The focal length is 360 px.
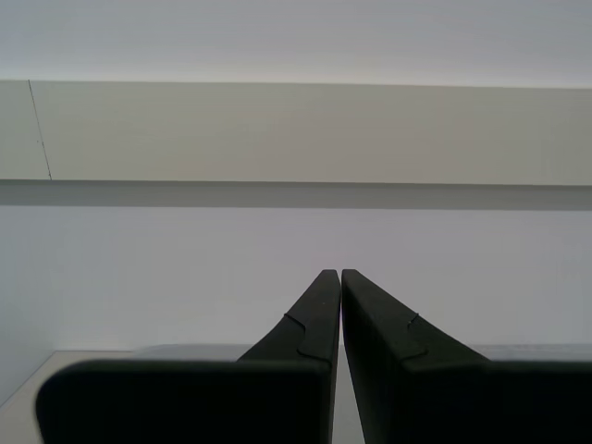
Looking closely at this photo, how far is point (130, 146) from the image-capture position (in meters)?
0.425

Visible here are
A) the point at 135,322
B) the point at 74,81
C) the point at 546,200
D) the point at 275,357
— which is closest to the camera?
the point at 275,357

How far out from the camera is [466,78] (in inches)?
17.06

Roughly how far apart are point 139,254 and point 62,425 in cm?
52.8

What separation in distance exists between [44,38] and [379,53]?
0.389m

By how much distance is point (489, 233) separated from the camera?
20.00 inches

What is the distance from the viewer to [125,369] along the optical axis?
3.4 cm

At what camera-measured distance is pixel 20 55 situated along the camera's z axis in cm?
42.6

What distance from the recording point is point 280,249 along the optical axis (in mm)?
517

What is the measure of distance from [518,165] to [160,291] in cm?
51.1

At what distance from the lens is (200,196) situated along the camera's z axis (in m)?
0.491

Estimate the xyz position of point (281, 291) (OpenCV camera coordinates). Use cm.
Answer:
(-3.1, 9.8, 54.1)

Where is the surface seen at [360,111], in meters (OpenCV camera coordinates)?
(0.065, -0.129, 0.410)

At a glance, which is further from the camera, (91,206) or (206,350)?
(206,350)

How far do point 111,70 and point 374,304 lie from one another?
47.2 centimetres

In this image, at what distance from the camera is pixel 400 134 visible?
1.375 feet

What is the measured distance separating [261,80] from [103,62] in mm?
187

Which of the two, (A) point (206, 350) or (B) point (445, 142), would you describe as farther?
(A) point (206, 350)

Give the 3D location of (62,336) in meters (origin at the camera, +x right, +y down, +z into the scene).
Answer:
(-0.377, 0.174, 0.568)

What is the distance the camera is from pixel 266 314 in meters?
0.554

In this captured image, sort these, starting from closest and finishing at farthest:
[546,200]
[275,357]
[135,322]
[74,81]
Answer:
[275,357], [74,81], [546,200], [135,322]

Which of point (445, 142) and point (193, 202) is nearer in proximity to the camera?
point (445, 142)
